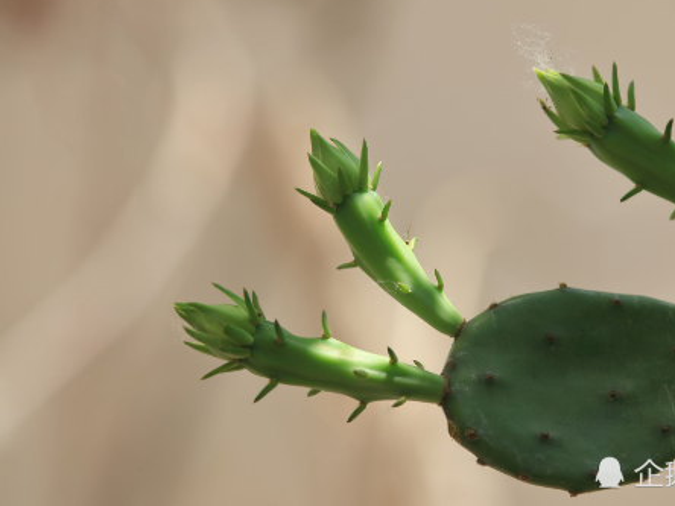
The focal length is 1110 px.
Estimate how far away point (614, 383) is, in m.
0.331
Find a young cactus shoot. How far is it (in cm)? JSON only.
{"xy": [301, 354], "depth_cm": 31.0}
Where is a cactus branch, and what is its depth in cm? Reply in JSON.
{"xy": [643, 149], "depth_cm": 33.4}
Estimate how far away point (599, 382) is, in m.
0.331
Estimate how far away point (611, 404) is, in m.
0.327
